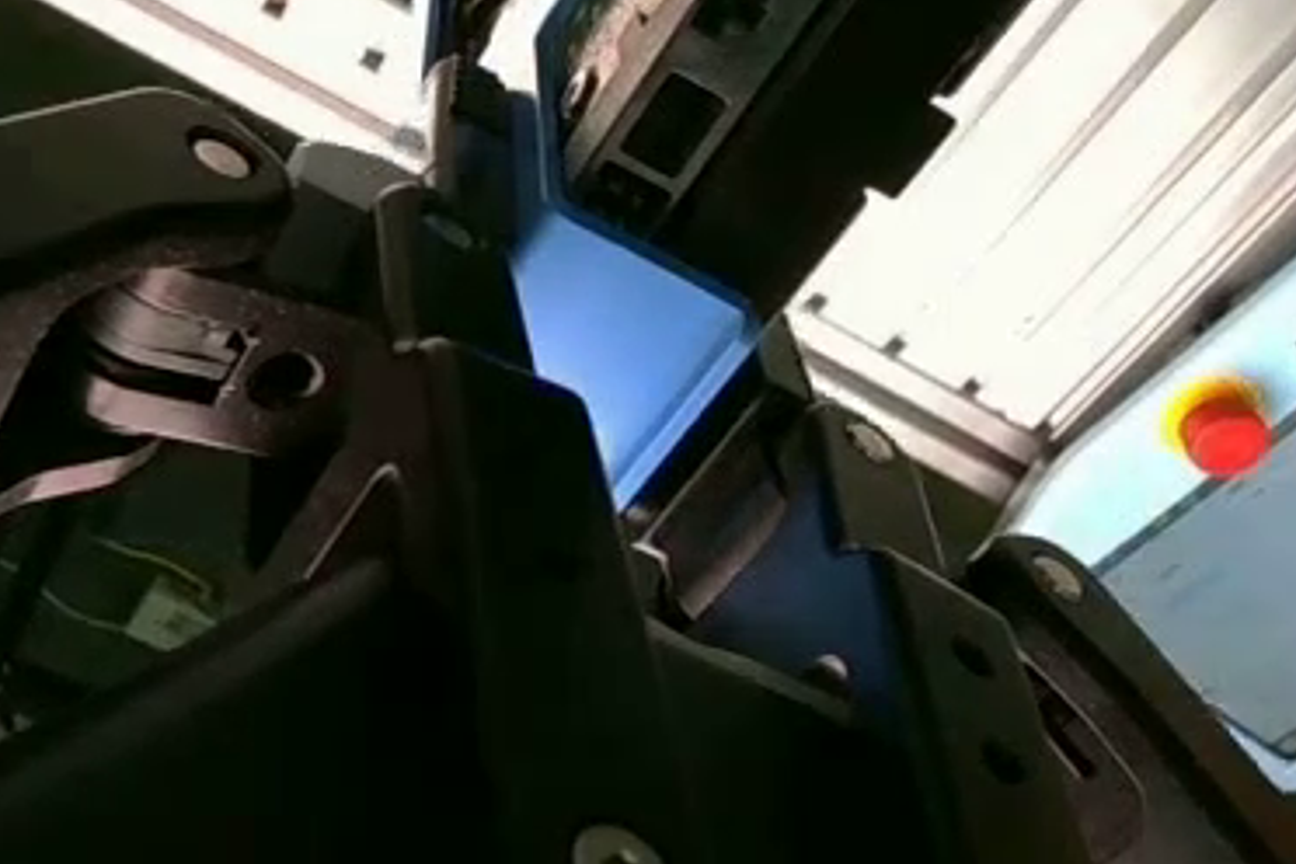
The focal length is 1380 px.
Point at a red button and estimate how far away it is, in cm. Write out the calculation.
Location: (1224, 433)
Edges: (1189, 456), (1263, 419)
Size in the image = sqrt((1263 - 1189)**2 + (456 - 419)**2) = 83 px
Actual size ~ 2.9 cm
Distance from the camera = focal length * actual size / size in the image = 1380 * 2.9 / 83 = 48.2 cm
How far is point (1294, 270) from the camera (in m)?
0.493
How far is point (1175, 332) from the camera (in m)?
0.542
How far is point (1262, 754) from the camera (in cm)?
61.5
